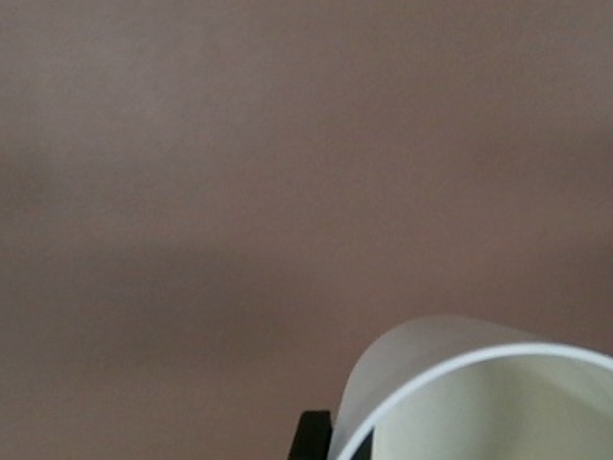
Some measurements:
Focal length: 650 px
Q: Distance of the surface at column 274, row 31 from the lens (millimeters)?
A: 354 millimeters.
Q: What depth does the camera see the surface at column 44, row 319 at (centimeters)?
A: 40.7 centimeters.
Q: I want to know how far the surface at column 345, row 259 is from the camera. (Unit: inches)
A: 14.6 inches.
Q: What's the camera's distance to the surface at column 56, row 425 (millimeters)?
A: 419 millimeters.
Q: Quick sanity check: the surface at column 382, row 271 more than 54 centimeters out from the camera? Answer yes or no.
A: No.
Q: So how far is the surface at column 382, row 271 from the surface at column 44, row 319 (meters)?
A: 0.205 meters.
